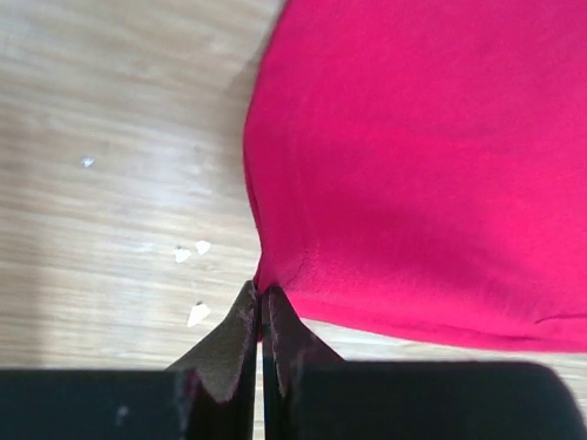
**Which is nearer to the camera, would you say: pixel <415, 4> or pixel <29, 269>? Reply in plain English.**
Measured from the camera, the closer of pixel <415, 4> and pixel <29, 269> is pixel <415, 4>.

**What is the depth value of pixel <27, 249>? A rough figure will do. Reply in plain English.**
The camera sees pixel <27, 249> at a depth of 190 millimetres.

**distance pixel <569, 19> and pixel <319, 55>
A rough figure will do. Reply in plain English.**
Measured point to point, pixel <569, 19> and pixel <319, 55> are 100 millimetres apart.

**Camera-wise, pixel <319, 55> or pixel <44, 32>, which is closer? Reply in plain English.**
Between pixel <319, 55> and pixel <44, 32>, the one more in the foreground is pixel <44, 32>.

